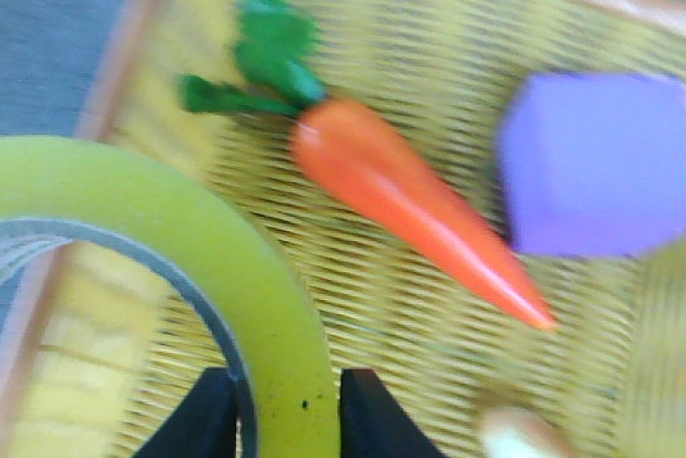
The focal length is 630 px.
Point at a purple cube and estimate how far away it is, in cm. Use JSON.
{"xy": [602, 159], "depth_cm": 25.6}
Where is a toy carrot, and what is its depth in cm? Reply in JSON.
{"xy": [348, 149], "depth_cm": 28.1}
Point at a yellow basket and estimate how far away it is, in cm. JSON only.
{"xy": [434, 44], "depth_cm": 30.3}
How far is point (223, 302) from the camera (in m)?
0.099
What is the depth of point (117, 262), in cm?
26.3
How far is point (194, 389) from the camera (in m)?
0.101
